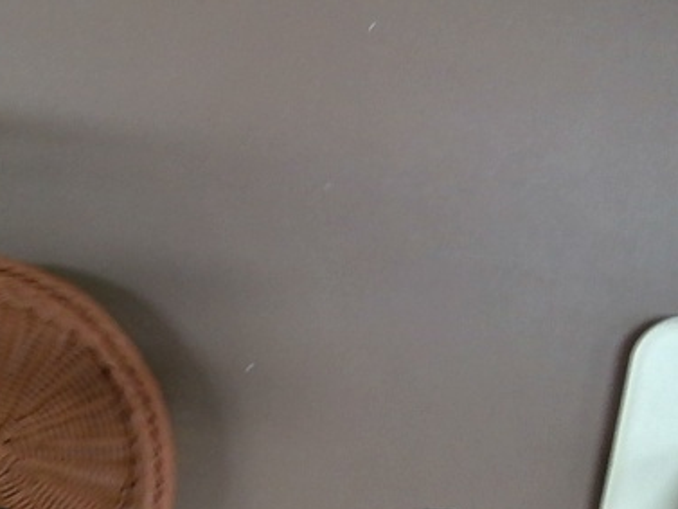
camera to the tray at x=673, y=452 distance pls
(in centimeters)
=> 50.4 cm.
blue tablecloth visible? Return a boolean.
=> False
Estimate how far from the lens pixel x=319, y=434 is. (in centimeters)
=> 50.4 cm.
